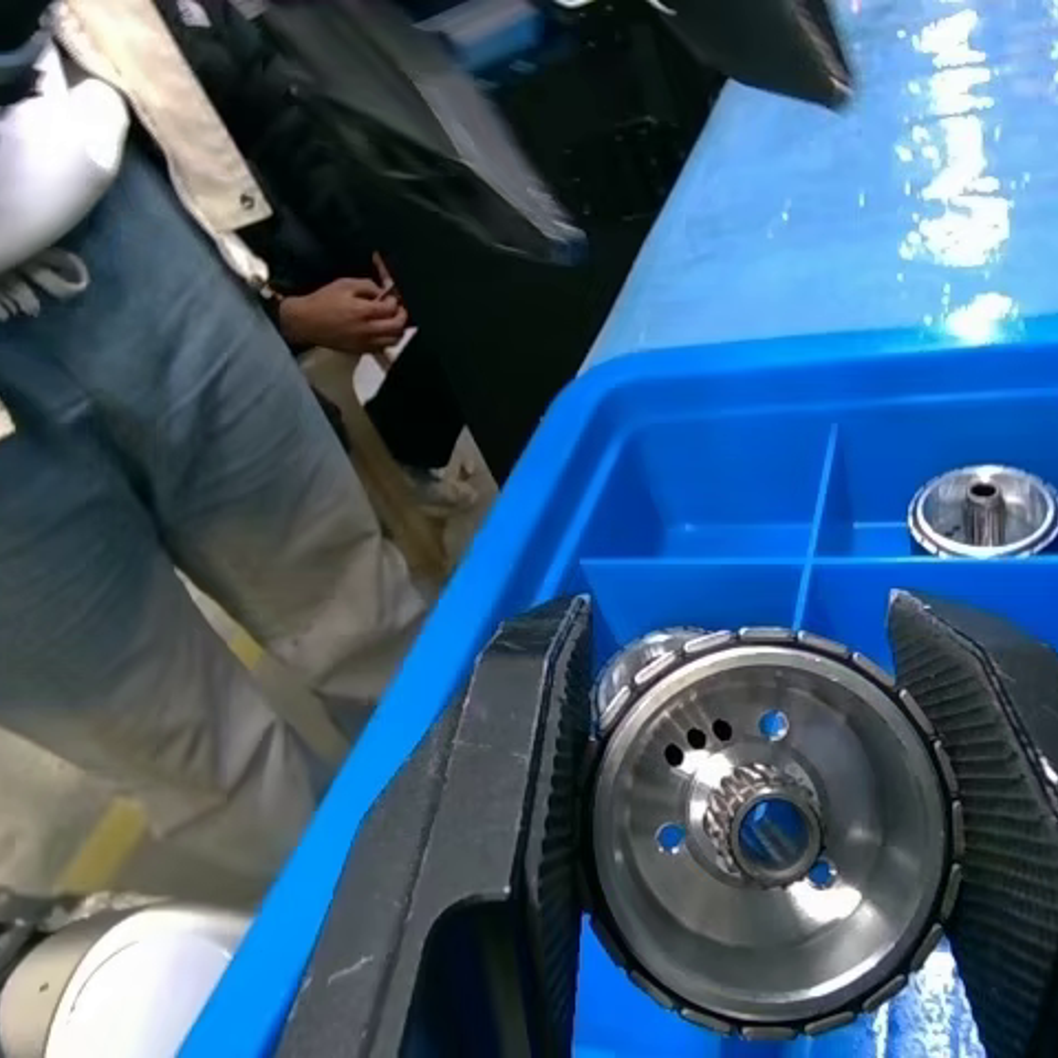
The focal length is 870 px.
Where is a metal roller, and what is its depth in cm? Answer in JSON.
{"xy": [774, 799], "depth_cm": 7.7}
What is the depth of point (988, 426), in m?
0.198
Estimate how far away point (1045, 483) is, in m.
0.197
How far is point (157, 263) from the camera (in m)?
0.637
